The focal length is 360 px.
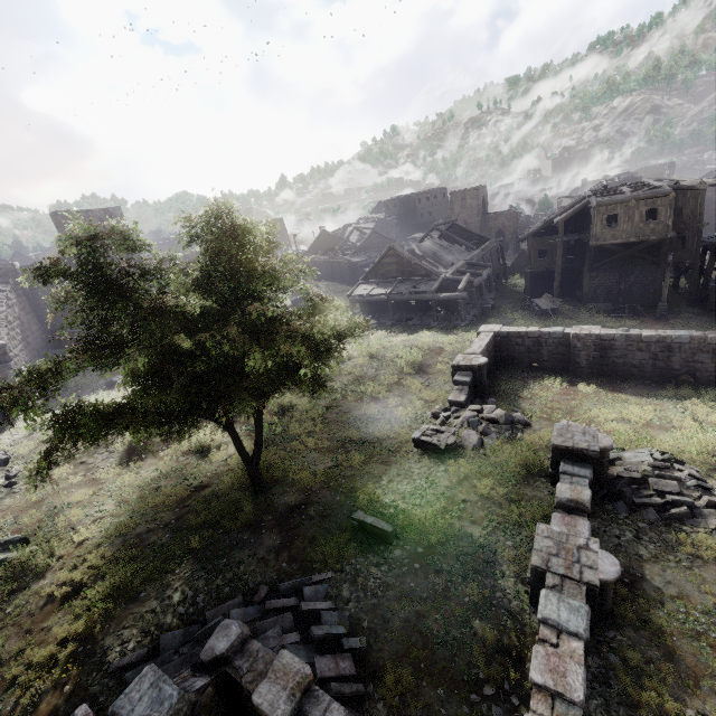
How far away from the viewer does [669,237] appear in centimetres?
2602

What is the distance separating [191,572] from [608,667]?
10.1m

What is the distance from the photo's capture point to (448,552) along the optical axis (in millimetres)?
10148

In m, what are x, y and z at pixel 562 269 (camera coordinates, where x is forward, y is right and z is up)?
(33.97, 19.37, 8.44)

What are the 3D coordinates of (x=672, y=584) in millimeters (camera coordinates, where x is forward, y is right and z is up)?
(8555, 7525, -5414)

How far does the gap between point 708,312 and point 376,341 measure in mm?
25106

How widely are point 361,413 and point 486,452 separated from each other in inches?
254

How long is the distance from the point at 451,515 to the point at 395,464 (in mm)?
2989

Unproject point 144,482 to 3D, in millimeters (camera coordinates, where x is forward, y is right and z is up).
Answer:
(14484, -8623, -5047)

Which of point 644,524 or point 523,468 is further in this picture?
point 523,468

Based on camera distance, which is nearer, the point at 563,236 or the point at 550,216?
the point at 563,236

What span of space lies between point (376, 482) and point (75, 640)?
8899 millimetres

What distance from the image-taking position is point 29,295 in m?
30.1

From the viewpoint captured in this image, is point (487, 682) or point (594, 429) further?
point (594, 429)

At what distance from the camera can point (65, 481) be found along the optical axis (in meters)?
14.8

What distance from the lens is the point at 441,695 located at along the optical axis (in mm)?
7090

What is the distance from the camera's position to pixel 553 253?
33844 mm

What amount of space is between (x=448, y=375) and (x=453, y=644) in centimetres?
1489

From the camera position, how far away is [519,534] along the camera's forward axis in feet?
34.2

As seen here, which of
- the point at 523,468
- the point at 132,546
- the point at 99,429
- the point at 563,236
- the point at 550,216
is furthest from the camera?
the point at 550,216

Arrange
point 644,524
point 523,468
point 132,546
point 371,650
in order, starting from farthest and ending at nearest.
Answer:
point 523,468 → point 132,546 → point 644,524 → point 371,650

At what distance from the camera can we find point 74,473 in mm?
15203

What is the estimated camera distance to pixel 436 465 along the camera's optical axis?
44.4ft
